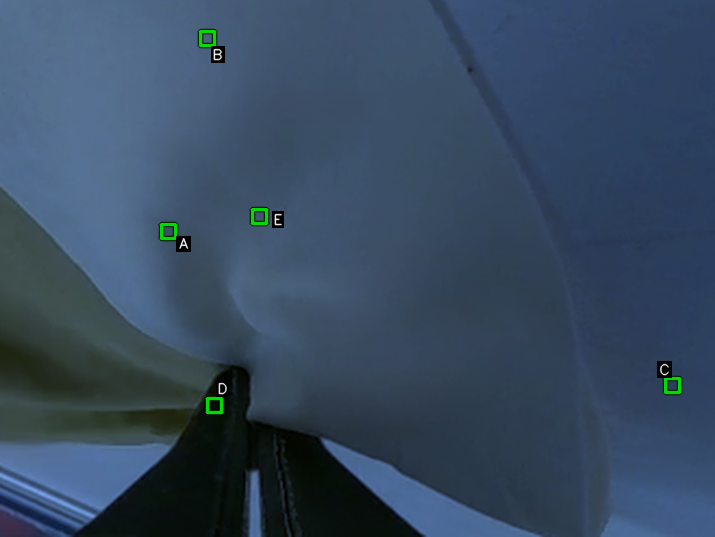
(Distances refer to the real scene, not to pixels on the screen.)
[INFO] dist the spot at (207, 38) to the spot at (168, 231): 3.6 centimeters
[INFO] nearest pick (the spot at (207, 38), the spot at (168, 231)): the spot at (207, 38)
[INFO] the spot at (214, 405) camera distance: 11.5 centimeters
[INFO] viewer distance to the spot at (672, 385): 10.4 centimeters
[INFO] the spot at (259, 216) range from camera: 9.8 centimeters
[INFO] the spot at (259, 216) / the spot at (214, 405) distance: 3.1 centimeters
